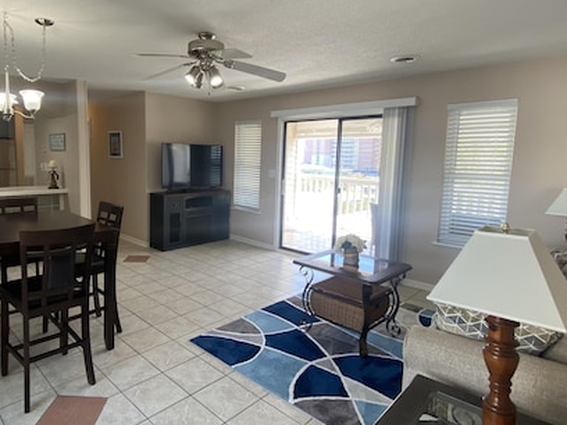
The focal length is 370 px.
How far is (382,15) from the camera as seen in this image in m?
2.47

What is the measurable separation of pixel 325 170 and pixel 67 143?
3.65 m

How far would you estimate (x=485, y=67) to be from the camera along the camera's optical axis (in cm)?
396

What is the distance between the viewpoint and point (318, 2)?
220cm

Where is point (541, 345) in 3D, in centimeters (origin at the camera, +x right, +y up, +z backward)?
(101, -53, -171)

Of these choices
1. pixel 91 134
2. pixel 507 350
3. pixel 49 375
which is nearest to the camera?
pixel 507 350

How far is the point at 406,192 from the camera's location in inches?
179

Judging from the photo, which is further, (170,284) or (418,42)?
(170,284)

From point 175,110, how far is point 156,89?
0.64m

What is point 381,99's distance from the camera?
4.61 m

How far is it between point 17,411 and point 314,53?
3414 millimetres

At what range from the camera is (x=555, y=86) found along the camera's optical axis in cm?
368

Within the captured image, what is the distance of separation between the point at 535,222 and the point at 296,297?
7.69 ft

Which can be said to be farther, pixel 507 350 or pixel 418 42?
pixel 418 42

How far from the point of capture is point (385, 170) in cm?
455

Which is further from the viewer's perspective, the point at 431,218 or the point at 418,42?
the point at 431,218

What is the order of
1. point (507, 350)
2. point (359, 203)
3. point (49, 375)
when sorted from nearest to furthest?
point (507, 350) < point (49, 375) < point (359, 203)

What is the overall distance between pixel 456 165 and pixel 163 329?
340cm

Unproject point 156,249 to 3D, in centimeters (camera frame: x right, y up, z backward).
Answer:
(-201, -57, -550)

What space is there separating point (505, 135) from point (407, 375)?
117 inches

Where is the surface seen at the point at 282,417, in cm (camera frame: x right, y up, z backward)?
(-3, -117, -221)

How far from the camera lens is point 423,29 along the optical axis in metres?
2.77

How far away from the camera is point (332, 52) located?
3.30 m
